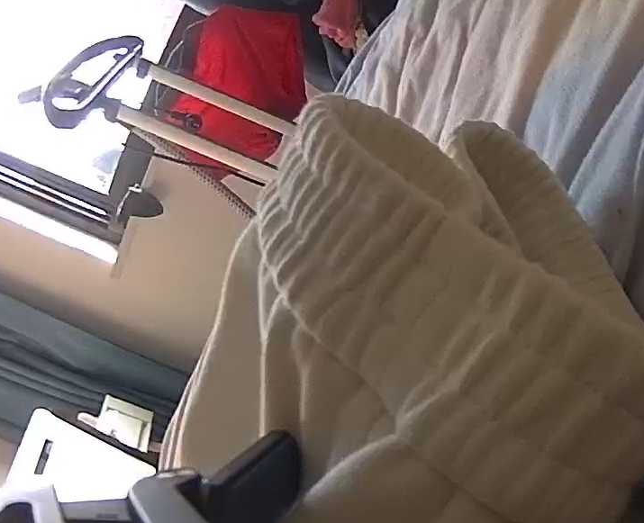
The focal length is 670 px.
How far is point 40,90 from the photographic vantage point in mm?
1201

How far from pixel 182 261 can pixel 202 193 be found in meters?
0.221

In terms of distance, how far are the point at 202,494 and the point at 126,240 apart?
1.899m

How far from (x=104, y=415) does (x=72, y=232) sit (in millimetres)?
546

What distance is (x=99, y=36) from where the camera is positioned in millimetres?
1755

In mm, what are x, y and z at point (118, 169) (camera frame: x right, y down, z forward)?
(-609, -268, 1918)

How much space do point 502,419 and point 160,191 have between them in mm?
1812

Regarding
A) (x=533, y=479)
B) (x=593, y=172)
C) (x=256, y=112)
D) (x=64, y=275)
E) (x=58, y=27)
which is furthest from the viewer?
(x=64, y=275)

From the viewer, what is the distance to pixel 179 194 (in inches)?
72.47

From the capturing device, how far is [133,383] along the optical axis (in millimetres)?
2028

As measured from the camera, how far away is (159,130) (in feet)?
3.913

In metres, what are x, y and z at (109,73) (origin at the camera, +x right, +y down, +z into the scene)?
(-0.416, -0.351, 1.205)

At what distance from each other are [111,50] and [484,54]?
3.782 feet

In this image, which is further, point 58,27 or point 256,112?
point 58,27

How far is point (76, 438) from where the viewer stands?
1589 millimetres

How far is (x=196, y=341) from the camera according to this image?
6.760 feet

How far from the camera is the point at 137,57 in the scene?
132.6 centimetres

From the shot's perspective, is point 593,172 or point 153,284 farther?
point 153,284

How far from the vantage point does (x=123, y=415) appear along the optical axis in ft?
6.311

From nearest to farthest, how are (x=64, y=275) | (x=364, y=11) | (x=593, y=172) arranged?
(x=593, y=172)
(x=364, y=11)
(x=64, y=275)

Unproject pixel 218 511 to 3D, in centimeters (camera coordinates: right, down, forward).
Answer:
(-1.8, 4.0, 10.4)

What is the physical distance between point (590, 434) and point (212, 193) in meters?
1.776
